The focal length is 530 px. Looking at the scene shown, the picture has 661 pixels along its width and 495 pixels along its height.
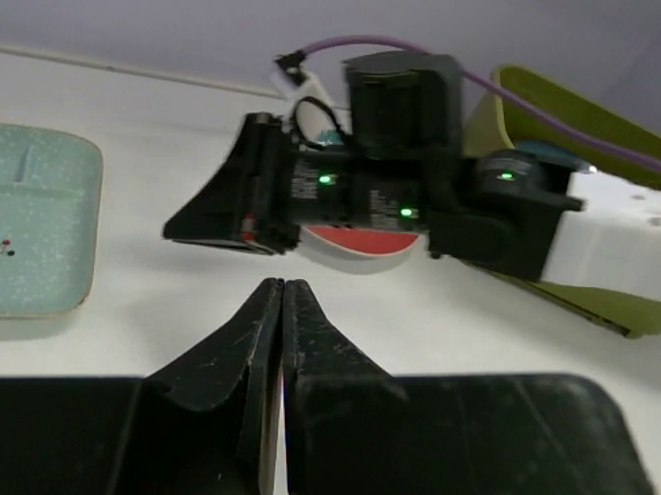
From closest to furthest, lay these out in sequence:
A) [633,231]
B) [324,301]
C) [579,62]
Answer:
[633,231] < [324,301] < [579,62]

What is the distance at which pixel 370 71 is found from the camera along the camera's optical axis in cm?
29.7

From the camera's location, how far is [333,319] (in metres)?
0.538

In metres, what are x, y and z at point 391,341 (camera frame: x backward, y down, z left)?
(-0.551, 0.097, -0.063)

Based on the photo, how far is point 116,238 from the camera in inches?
19.39

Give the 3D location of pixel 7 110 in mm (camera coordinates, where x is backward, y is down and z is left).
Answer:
(-536, -146, 346)

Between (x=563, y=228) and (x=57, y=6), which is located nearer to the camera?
(x=563, y=228)

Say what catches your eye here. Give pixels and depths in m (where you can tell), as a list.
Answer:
- red plate (360,244): 0.601 m
- mint plate (4,220): 0.445 m
- bin (602,132)

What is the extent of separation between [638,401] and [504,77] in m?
0.440

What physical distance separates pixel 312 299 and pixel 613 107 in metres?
1.004

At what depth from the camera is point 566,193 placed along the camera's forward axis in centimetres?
31.6

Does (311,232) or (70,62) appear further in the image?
(70,62)

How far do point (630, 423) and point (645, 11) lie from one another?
633 millimetres

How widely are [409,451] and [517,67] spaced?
0.773 metres

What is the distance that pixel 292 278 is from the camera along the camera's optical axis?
0.551m

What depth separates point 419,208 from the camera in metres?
0.331

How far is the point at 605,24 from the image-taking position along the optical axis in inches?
32.96

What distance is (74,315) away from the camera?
1.408 feet
